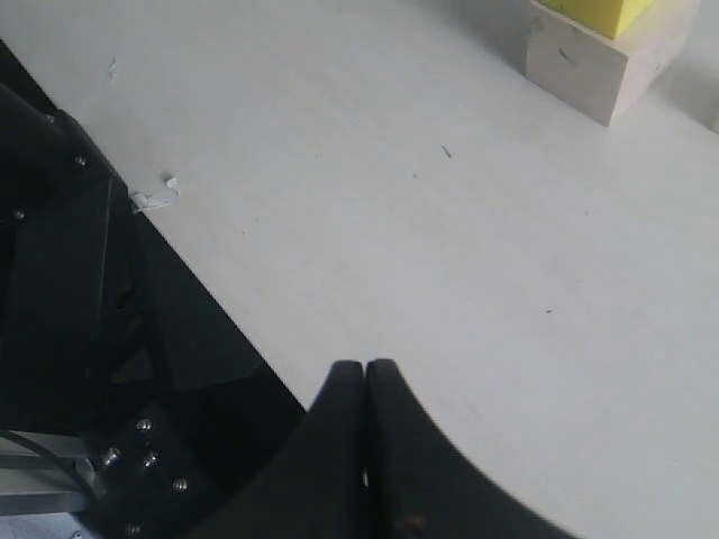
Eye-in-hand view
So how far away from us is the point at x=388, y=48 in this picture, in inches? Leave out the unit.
20.2
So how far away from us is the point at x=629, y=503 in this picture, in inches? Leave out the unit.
12.9
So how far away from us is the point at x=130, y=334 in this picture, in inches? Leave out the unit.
21.2
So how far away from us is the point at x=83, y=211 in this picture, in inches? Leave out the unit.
20.0
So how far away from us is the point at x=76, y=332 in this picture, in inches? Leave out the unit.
18.4
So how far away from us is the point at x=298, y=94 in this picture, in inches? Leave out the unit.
20.3
